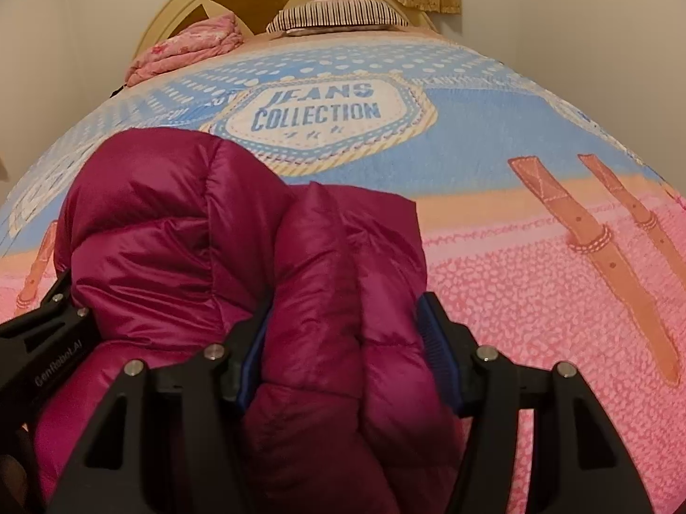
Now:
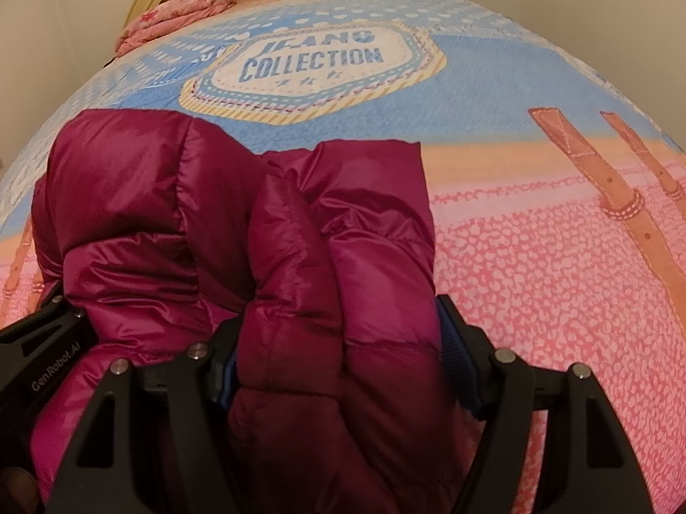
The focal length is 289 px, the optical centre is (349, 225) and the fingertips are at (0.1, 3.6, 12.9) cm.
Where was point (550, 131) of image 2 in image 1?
[526, 179]
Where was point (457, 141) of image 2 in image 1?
[442, 194]
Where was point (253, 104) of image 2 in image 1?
[265, 155]
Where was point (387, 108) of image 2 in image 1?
[383, 163]
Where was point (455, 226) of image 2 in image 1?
[436, 265]
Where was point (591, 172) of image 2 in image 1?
[561, 214]
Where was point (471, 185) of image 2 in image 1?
[451, 231]
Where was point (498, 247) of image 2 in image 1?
[471, 281]
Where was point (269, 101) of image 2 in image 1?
[279, 152]
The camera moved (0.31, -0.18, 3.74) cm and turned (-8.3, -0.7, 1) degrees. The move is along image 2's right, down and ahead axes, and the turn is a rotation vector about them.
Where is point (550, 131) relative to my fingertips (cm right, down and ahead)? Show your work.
In image 1: (526, 179)
Lens distortion: too large to triangulate
Depth by eye ≈ 19.7 cm
Right of the camera ≈ 17.5 cm
Down from the camera ≈ -8.2 cm
Offset = (right, down, depth) - fingertips = (17.5, -8.2, 19.7) - (0.1, 3.6, 12.9) = (17.4, -11.8, 6.8) cm
Is that point where the fingertips would close? no
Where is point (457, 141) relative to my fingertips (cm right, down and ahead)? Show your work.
In image 1: (442, 194)
Lens distortion: too large to triangulate
Depth by eye ≈ 19.1 cm
Right of the camera ≈ 7.7 cm
Down from the camera ≈ -6.0 cm
Offset = (right, down, depth) - fingertips = (7.7, -6.0, 19.1) - (0.1, 3.6, 12.9) = (7.6, -9.6, 6.2) cm
Is that point where the fingertips would close? no
